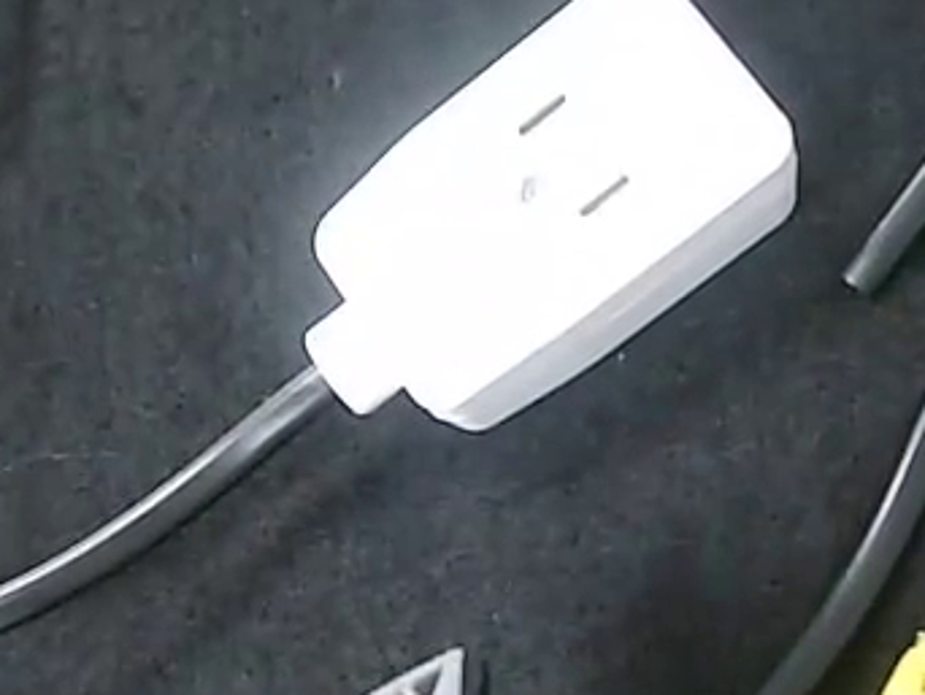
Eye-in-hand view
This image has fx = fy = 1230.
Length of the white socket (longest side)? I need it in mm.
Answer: Roughly 57 mm
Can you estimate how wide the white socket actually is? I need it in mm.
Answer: Roughly 32 mm
